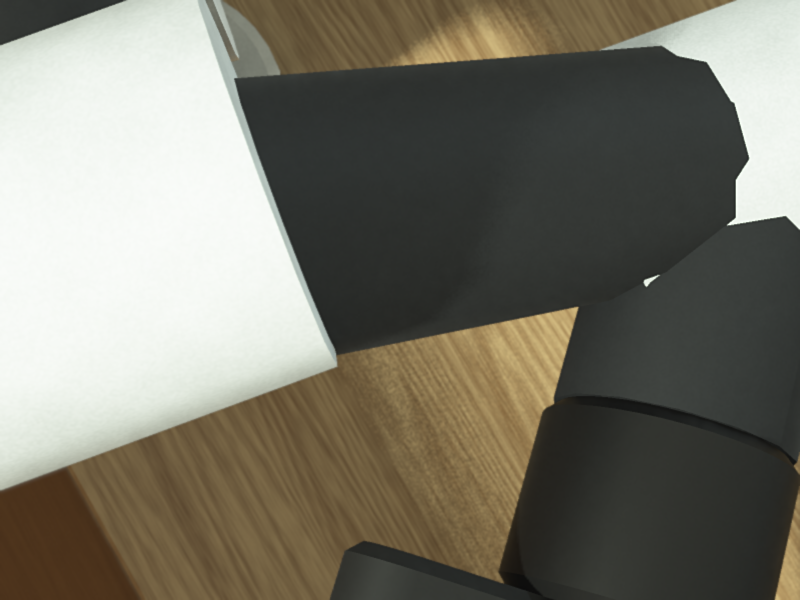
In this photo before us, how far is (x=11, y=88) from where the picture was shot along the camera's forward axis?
183 millimetres

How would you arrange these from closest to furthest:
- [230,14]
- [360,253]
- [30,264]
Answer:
[30,264] < [360,253] < [230,14]

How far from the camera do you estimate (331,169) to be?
0.676 ft

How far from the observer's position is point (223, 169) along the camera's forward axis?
0.176 metres

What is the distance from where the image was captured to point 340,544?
1.432 feet

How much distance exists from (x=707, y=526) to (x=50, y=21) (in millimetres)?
158

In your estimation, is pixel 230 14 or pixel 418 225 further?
pixel 230 14

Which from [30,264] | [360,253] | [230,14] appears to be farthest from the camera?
[230,14]

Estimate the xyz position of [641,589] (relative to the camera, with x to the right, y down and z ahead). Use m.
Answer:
(0.047, 0.056, 0.232)

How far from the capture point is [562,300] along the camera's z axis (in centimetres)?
24.7

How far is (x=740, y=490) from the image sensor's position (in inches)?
9.41

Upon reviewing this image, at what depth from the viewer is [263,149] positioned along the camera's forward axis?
0.662ft

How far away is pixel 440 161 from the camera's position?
0.216 m

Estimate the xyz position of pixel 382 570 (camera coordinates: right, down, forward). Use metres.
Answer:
(-0.003, 0.054, 0.235)

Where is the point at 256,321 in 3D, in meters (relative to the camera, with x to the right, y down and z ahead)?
(-0.022, 0.003, 0.185)

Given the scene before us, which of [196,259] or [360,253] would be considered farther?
[360,253]

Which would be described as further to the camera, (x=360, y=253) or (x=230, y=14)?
(x=230, y=14)

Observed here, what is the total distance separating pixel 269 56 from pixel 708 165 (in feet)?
0.703

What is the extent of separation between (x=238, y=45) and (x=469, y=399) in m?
0.153

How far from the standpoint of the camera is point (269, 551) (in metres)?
0.436

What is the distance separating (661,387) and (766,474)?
0.090 feet

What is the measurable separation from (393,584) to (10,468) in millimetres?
79

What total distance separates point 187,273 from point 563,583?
107mm
